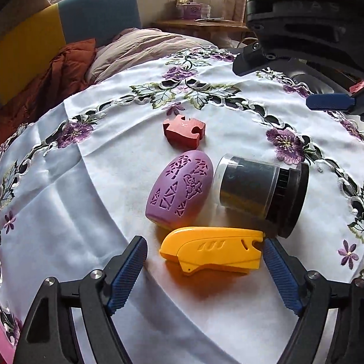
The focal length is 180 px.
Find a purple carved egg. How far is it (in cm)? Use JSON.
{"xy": [179, 189], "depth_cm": 12.8}
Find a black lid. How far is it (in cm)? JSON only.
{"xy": [293, 201], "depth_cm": 10.4}
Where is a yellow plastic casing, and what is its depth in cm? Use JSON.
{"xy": [214, 253], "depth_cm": 10.5}
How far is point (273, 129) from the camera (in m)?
0.21
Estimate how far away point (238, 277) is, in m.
0.12
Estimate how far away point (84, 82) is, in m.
0.38
